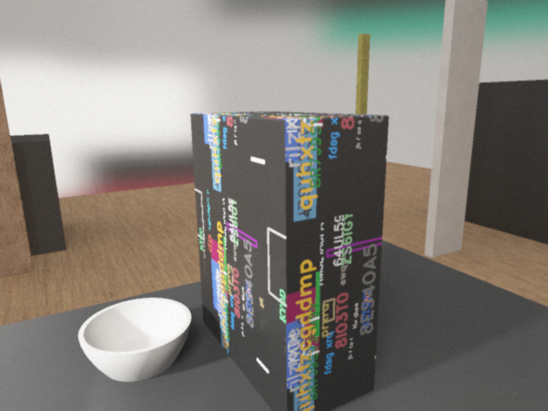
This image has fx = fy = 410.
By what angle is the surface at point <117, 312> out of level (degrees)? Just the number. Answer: 76
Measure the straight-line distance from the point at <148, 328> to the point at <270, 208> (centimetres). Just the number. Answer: 19.2
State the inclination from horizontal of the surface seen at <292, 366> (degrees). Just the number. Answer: 90
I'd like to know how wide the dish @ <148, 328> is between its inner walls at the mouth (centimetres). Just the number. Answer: 7.6
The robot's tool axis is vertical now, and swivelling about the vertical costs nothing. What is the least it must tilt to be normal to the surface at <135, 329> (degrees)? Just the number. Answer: 61
